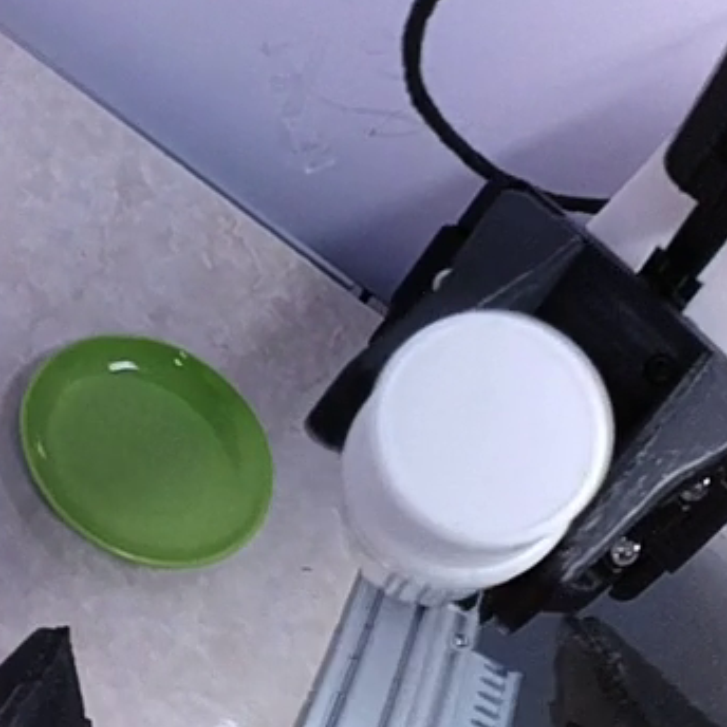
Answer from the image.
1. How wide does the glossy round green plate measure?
Probably around 5.8 in.
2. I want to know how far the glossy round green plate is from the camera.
I'd estimate 16.2 in.
